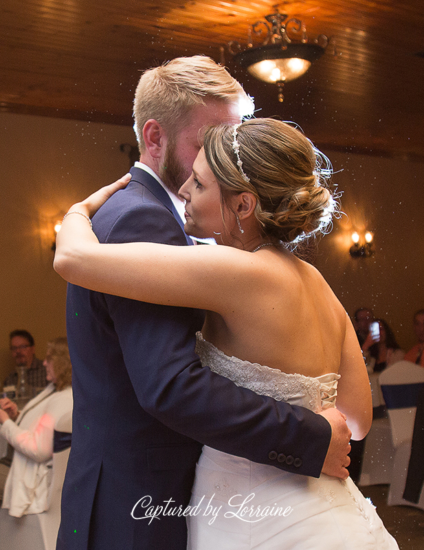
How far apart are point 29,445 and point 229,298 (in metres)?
1.75

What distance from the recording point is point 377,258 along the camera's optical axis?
10.4 feet

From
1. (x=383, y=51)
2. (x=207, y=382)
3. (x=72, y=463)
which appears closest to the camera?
(x=207, y=382)

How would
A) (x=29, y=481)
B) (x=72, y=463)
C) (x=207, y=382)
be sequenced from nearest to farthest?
(x=207, y=382) → (x=72, y=463) → (x=29, y=481)

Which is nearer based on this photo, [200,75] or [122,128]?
[200,75]

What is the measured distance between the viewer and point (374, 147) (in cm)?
311

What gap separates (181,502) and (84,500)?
215 mm

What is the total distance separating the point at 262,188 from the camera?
1.21 metres

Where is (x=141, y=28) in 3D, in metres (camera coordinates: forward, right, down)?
(2.61, -0.31, -1.09)

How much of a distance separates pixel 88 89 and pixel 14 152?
0.43 m

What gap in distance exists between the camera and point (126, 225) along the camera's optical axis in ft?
3.87

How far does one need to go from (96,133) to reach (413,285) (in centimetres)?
187

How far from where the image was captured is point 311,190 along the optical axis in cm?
123

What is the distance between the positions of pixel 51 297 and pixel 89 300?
4.37 feet

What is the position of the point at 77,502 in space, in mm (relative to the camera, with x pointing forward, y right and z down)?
(1312, -300, 507)

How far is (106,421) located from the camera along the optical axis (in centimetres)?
127

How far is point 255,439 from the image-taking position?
3.62ft

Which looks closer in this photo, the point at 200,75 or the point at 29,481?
the point at 200,75

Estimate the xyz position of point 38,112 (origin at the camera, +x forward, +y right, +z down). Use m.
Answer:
(2.49, -0.73, -0.69)

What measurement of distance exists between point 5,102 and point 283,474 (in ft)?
6.37

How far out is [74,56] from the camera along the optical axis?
8.25 ft

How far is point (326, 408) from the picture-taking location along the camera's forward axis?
1.26 m

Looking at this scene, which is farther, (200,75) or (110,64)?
(110,64)
